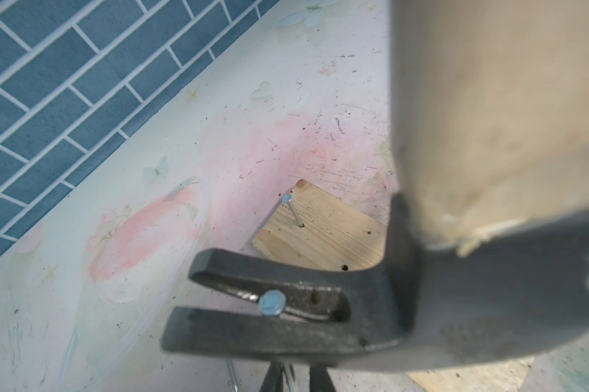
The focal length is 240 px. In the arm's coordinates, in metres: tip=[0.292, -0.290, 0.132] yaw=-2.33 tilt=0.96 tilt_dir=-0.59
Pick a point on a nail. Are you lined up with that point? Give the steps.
Nail: at (300, 221)
Spot straight below the gripper: (331, 358)
Error right in the picture ≈ -0.014 m
Error up in the picture ≈ 0.101 m
Picture right, in the arm's axes = (cos(yaw), sin(yaw)) = (cos(-2.33), sin(-2.33)) = (-0.688, -0.725)
Picture up, in the arm's axes = (-sin(yaw), cos(yaw)) = (0.725, -0.688)
Move = error right × picture right + error up × picture up = -0.014 × (-0.688, -0.725) + 0.101 × (0.725, -0.688) = (0.083, -0.059) m
Goal = tip + move = (0.292, -0.290) + (0.083, -0.059) = (0.375, -0.349) m
Length of the move = √(0.083² + (-0.059)²) = 0.102 m
Lined up (within 0.02 m)? 0.102 ≥ 0.02, so no
